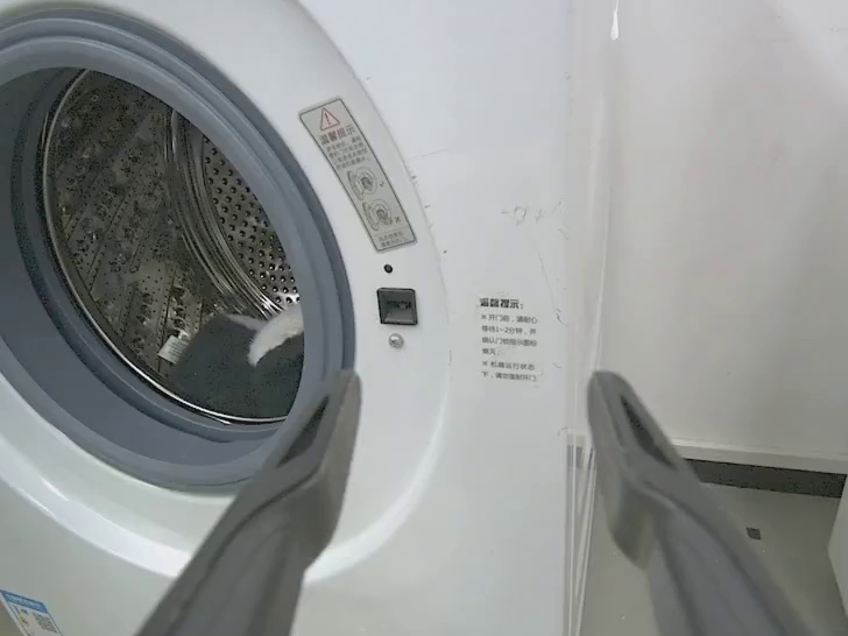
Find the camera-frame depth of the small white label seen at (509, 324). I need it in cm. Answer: ~29.5 cm
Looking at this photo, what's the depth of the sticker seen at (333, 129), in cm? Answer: ~29.6 cm
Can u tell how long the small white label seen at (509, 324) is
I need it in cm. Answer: ~4.7 cm
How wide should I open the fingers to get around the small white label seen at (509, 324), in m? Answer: ~0.031 m
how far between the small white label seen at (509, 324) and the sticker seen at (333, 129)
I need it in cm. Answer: ~13.6 cm
